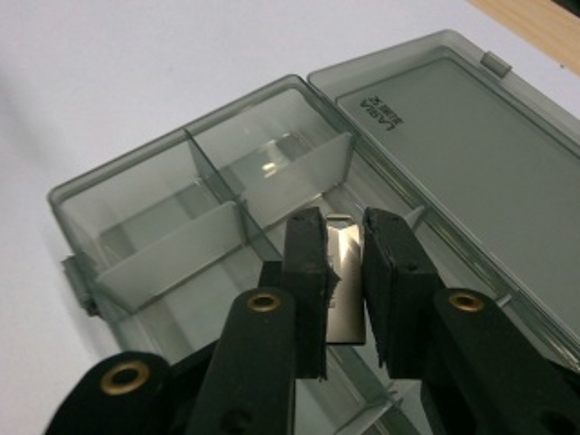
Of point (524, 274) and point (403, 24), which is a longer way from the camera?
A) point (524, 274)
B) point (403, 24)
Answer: B) point (403, 24)
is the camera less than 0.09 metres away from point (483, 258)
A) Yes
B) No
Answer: B) No
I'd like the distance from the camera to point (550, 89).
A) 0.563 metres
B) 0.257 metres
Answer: B) 0.257 metres
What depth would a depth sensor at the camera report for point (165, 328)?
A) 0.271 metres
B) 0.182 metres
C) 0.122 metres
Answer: B) 0.182 metres
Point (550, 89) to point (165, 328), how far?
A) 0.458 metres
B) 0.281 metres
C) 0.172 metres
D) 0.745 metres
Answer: B) 0.281 metres
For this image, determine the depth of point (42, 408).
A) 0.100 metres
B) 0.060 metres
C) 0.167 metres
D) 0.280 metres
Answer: C) 0.167 metres
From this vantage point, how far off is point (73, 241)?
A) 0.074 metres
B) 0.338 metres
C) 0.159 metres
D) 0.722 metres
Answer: C) 0.159 metres
